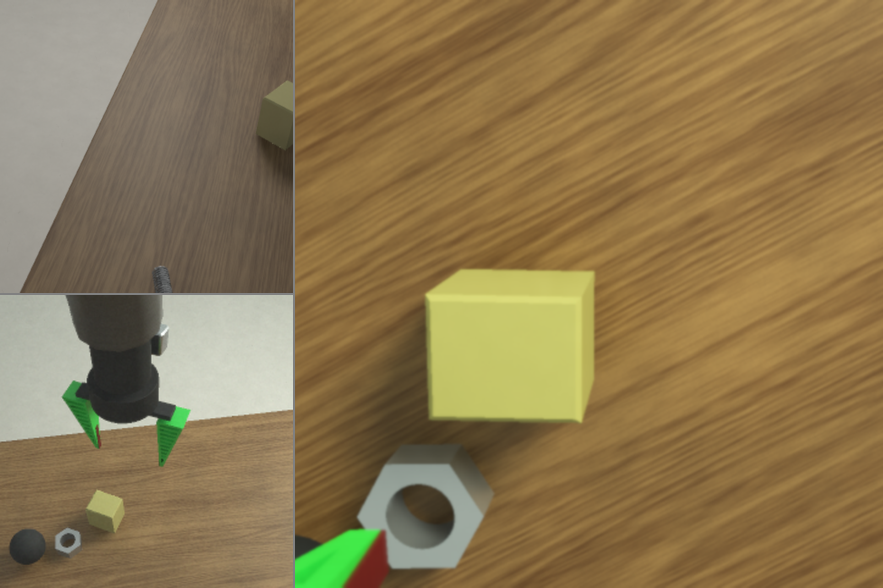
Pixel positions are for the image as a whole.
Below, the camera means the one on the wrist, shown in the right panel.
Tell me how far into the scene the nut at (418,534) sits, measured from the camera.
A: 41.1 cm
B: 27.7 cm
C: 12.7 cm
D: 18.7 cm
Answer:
B
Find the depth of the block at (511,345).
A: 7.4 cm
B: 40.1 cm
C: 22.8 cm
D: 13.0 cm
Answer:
C
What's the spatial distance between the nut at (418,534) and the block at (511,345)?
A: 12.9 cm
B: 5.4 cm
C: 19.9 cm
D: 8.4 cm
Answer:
D
